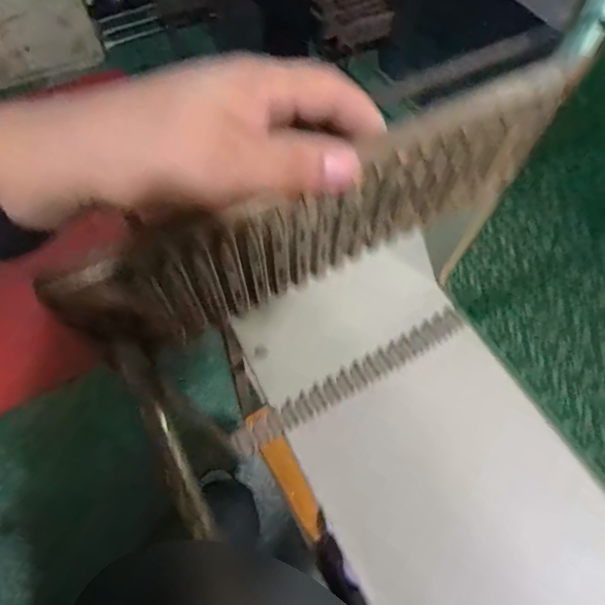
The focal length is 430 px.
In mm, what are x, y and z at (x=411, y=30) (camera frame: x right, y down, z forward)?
(385, -966, 1521)

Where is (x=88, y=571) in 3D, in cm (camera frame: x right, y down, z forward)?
(-52.6, 66.2, 105.3)

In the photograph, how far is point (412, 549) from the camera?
45.0 centimetres

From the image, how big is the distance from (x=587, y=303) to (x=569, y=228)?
0.05 metres

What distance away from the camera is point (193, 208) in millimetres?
188

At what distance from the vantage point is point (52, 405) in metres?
1.12

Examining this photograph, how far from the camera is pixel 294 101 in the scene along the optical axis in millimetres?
199

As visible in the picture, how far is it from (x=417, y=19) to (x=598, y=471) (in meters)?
1.61

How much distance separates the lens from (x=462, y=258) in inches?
15.04

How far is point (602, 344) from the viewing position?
0.962 ft

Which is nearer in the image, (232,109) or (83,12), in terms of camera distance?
(232,109)

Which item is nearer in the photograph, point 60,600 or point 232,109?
point 232,109

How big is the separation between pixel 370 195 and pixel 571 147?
12.9cm

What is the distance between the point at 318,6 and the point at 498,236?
1.65 metres

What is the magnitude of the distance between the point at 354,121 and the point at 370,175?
0.090ft

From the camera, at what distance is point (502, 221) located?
32.5 centimetres

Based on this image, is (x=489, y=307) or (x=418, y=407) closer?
(x=489, y=307)

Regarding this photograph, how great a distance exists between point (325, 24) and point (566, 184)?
65.78 inches

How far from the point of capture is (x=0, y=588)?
3.178 ft

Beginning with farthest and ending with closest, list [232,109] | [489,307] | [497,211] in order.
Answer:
[489,307] > [497,211] > [232,109]

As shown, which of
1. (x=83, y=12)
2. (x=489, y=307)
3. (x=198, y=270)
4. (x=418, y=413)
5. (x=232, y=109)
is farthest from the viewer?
(x=83, y=12)

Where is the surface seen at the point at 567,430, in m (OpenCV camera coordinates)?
(0.217, 0.104, 0.351)

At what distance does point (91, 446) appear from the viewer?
1127mm
